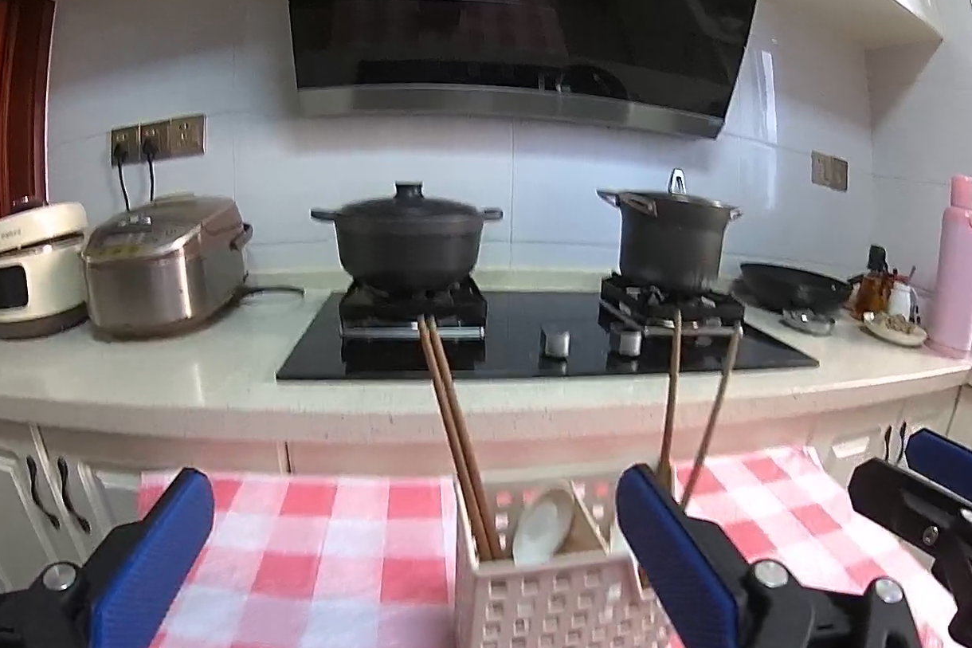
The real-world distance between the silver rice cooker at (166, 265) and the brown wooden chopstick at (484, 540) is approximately 632mm.
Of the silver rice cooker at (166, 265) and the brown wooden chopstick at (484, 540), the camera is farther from the silver rice cooker.
